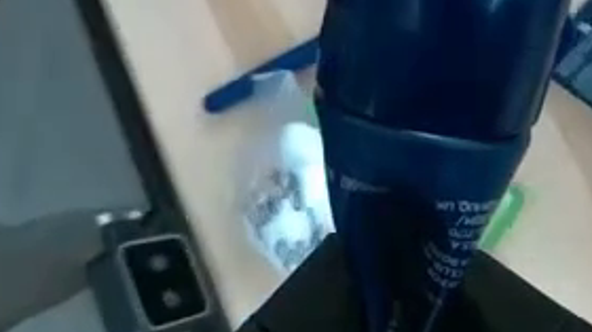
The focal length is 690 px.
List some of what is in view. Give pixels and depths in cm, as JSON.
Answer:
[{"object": "dark blue capped tube", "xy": [440, 30], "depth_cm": 7.1}]

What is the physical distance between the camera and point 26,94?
177.2 cm

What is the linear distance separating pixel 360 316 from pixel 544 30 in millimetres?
41

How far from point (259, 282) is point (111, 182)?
10.9cm

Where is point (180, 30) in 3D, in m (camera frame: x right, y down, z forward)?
(-0.060, -0.071, 0.365)

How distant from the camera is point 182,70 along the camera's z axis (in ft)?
1.19

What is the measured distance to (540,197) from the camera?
0.873 feet

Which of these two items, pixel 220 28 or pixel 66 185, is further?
pixel 66 185

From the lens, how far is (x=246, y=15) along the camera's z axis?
0.34 meters

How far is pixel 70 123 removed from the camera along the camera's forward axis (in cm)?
168.4

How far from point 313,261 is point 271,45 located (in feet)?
0.82

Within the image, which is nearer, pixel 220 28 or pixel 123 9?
pixel 220 28

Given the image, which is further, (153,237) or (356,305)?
(153,237)

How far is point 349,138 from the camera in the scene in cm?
8.0

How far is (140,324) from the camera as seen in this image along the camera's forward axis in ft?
1.01

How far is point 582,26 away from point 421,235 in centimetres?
20.6

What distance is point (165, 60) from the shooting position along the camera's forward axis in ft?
1.22

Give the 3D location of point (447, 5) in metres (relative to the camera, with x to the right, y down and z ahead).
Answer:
(0.016, -0.017, 0.070)
